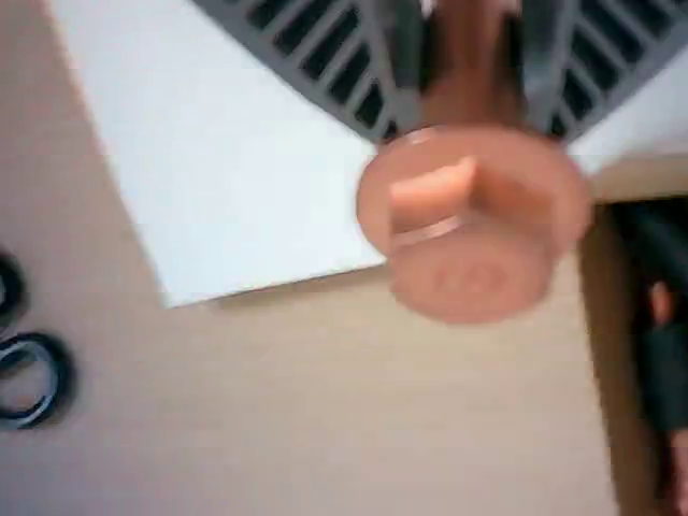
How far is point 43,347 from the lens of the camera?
22.9cm

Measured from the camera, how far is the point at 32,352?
0.752 ft

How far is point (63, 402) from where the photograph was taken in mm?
230

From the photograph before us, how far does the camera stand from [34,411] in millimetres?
222

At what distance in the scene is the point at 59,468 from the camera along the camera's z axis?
8.84 inches

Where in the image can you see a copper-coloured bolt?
(473, 230)

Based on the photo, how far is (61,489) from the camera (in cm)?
22.3

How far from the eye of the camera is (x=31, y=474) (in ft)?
0.724
